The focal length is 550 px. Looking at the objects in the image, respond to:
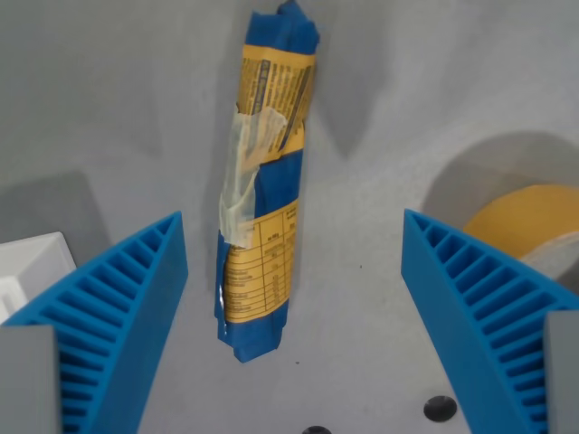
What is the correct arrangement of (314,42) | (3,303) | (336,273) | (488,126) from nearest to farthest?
(314,42) → (3,303) → (488,126) → (336,273)

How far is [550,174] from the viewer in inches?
9.83

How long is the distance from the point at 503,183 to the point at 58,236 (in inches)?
8.15

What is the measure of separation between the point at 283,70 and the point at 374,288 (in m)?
0.12

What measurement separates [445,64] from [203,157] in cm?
11.2

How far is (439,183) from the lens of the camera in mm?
252

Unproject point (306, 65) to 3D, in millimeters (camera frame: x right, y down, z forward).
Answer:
(6, -60, 201)

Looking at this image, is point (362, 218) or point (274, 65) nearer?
point (274, 65)

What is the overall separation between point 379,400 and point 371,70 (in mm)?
174

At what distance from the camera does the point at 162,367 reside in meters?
0.29

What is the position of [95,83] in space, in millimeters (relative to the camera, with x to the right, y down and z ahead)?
(-83, -62, 236)

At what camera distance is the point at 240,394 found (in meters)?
0.30

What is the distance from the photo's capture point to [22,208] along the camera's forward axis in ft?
0.85

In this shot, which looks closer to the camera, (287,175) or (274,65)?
(274,65)

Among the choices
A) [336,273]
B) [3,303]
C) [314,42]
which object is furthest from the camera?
[336,273]

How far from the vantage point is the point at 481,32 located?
0.743 feet

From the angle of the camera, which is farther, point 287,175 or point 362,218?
point 362,218

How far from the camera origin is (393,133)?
0.797 ft

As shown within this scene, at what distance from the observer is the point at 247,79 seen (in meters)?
0.21

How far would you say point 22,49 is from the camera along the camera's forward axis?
0.23 metres

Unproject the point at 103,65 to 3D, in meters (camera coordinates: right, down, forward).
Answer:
(-0.079, -0.069, 0.234)

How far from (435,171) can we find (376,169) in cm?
2.7

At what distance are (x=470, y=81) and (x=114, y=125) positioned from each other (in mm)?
155
